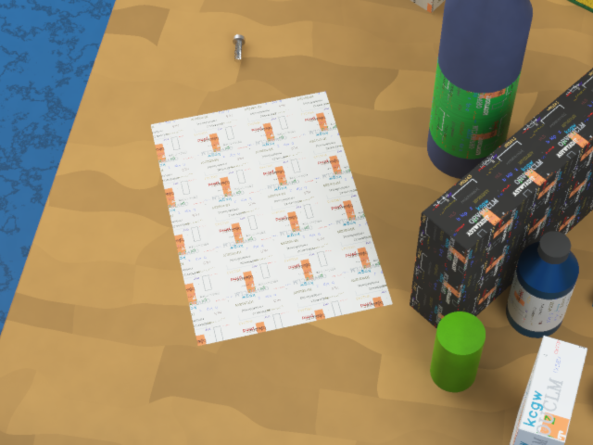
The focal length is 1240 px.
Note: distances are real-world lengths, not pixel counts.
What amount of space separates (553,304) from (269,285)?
303mm

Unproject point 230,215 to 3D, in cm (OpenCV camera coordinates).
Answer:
(-7.4, -0.8, 137.6)

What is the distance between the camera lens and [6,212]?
2.315 m

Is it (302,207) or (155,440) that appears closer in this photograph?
(155,440)

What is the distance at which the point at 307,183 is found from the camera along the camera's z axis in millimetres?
1398

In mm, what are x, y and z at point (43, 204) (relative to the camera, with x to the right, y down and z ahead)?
(-474, -34, 2324)

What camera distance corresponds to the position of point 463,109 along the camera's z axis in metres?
1.296

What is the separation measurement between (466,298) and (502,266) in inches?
2.17

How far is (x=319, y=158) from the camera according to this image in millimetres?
1417

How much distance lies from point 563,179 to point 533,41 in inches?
13.56

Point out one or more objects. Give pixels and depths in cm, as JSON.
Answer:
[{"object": "box", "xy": [528, 191], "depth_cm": 117.0}, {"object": "cylinder", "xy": [457, 351], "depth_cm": 118.6}]

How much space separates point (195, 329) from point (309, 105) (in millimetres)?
321

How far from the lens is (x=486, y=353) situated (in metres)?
1.279

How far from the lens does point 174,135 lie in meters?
1.437

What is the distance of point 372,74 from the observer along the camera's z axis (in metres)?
1.483

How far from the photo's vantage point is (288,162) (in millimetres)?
1414
